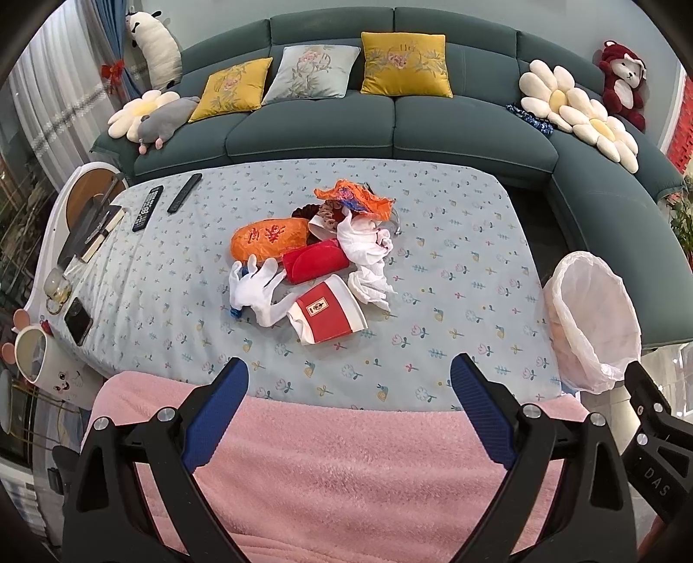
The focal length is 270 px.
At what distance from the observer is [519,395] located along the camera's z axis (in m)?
0.280

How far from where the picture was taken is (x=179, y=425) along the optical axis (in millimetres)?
64

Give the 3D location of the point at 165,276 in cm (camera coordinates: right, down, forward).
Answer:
(-36.0, -0.9, 44.1)

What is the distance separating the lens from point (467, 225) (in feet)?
1.493

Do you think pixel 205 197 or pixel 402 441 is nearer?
pixel 402 441

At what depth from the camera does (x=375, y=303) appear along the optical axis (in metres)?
0.374

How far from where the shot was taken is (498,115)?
85.3 cm

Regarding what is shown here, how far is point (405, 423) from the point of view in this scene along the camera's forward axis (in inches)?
10.89

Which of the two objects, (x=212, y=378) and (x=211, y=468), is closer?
(x=211, y=468)

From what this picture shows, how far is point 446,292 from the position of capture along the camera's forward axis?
0.379 meters

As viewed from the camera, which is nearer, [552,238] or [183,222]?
[183,222]

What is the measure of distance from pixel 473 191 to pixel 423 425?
0.477 metres

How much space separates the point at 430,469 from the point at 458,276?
0.283 m

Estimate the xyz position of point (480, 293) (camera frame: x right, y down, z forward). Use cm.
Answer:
(20.4, 1.8, 37.3)

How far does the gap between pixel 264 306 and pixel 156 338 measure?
22.4 cm

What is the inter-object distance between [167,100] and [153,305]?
158.9cm

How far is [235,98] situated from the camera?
103.8 centimetres

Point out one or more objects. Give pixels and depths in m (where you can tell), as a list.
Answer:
- orange wrapper (353, 199): 0.412 m
- flowered blue tablecloth (455, 269): 0.402 m
- red pouch (315, 262): 0.398 m
- teal sofa (390, 130): 0.872 m
- phone (78, 319)
- mug (37, 360)
